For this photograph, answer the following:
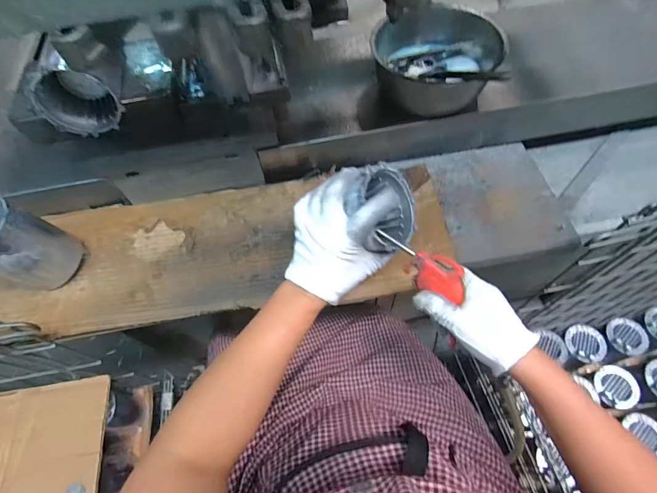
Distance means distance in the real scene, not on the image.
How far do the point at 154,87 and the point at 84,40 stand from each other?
190 mm

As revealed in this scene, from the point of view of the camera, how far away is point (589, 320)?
2.825 ft

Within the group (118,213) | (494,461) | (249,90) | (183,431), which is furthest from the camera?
(118,213)

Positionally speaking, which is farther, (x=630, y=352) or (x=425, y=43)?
(x=630, y=352)

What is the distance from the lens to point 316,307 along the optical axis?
405mm

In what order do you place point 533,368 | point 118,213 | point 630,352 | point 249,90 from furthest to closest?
point 630,352 → point 118,213 → point 249,90 → point 533,368

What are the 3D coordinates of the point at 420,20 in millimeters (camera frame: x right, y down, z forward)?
(139, -339, 561)

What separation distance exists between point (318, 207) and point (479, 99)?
0.355 meters

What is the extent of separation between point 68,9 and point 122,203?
0.337 meters

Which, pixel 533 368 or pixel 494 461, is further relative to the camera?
pixel 494 461

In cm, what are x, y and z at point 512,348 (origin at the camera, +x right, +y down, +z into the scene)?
(18.0, 10.0, 35.1)

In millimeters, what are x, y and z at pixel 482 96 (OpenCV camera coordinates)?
(241, -234, 580)

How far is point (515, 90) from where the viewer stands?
0.585 metres

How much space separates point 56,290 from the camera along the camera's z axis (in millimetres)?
499

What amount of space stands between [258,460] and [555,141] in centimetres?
72.9

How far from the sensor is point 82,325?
0.481 m

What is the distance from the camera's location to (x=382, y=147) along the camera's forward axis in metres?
0.602

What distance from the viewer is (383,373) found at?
56.2cm

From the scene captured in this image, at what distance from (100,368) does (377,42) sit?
4.112ft

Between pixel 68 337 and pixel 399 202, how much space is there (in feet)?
1.566

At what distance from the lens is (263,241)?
53.0 centimetres

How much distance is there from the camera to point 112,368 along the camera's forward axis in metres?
1.215

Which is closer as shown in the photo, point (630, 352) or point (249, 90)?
point (249, 90)
